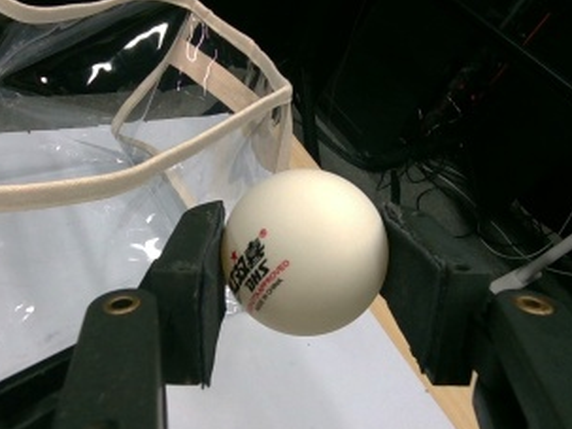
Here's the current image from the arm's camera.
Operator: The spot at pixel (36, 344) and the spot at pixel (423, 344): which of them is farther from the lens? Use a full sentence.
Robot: Out of the spot at pixel (36, 344) and the spot at pixel (423, 344), the one further from the camera is the spot at pixel (36, 344).
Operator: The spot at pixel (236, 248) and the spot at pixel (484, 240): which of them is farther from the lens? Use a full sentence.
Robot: Out of the spot at pixel (236, 248) and the spot at pixel (484, 240), the one further from the camera is the spot at pixel (484, 240).
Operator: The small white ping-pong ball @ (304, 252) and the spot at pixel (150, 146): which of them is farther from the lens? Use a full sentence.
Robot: Out of the small white ping-pong ball @ (304, 252) and the spot at pixel (150, 146), the one further from the camera is the spot at pixel (150, 146).
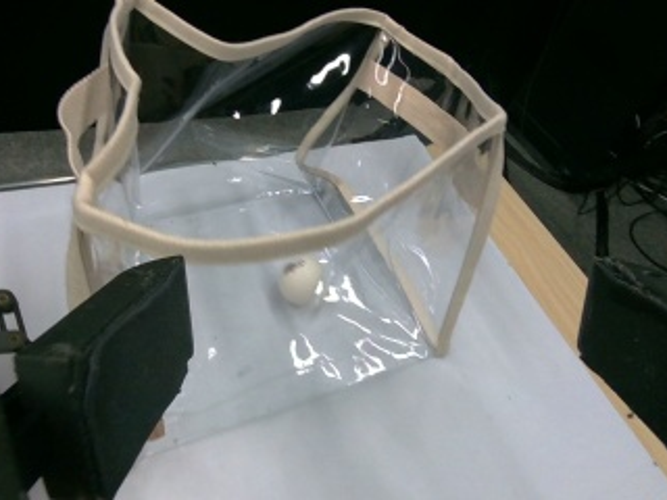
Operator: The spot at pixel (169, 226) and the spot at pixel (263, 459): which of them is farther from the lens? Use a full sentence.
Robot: Out of the spot at pixel (169, 226) and the spot at pixel (263, 459), the one further from the camera is the spot at pixel (169, 226).
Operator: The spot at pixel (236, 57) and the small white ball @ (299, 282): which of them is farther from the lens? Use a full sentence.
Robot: Out of the spot at pixel (236, 57) and the small white ball @ (299, 282), the one further from the camera is the small white ball @ (299, 282).
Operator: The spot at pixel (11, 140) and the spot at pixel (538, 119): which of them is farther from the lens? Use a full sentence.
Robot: Out of the spot at pixel (11, 140) and the spot at pixel (538, 119), the one further from the camera is the spot at pixel (538, 119).
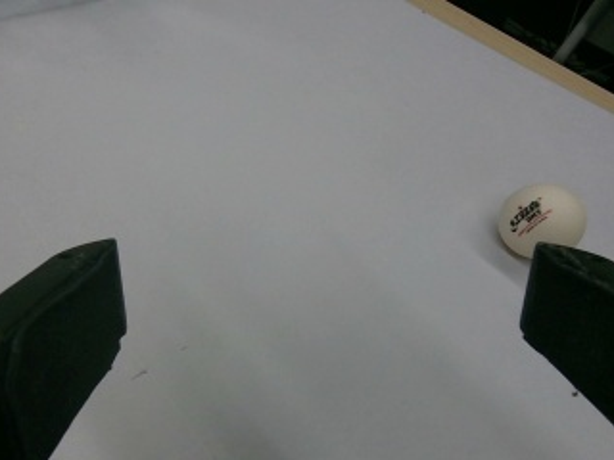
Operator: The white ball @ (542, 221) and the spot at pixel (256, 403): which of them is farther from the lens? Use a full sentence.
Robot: Out of the white ball @ (542, 221) and the spot at pixel (256, 403), the one further from the camera is the white ball @ (542, 221).
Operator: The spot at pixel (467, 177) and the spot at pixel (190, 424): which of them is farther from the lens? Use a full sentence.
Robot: Out of the spot at pixel (467, 177) and the spot at pixel (190, 424), the one further from the camera is the spot at pixel (467, 177).
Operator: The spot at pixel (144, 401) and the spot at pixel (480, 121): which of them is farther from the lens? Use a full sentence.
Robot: Out of the spot at pixel (144, 401) and the spot at pixel (480, 121), the one further from the camera is the spot at pixel (480, 121).
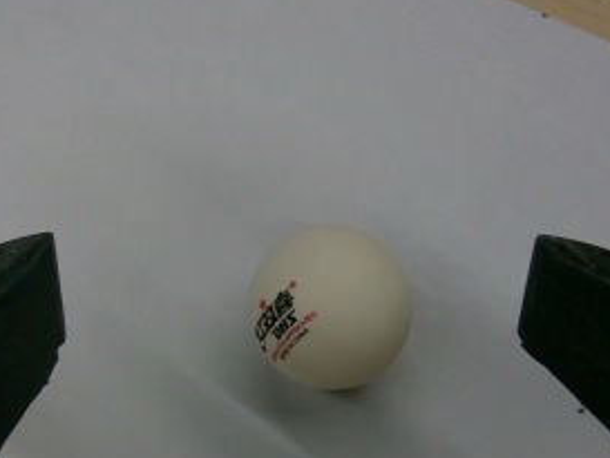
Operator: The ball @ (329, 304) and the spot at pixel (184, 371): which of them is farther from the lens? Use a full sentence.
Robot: Out of the ball @ (329, 304) and the spot at pixel (184, 371), the one further from the camera is the spot at pixel (184, 371).
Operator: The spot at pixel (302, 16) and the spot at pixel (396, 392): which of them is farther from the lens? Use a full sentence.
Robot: Out of the spot at pixel (302, 16) and the spot at pixel (396, 392), the one further from the camera is the spot at pixel (302, 16).
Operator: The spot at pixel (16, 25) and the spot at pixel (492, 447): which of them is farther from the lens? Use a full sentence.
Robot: Out of the spot at pixel (16, 25) and the spot at pixel (492, 447), the one further from the camera is the spot at pixel (16, 25).
